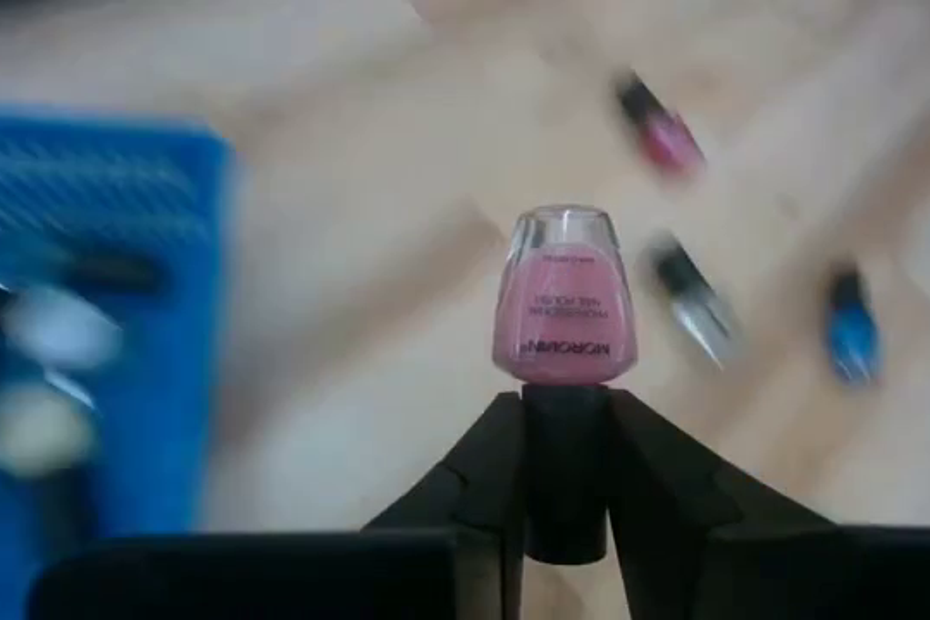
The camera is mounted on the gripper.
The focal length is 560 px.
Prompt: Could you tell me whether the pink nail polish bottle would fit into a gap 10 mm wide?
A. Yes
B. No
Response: B.

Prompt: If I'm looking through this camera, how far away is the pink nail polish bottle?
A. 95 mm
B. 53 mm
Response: A.

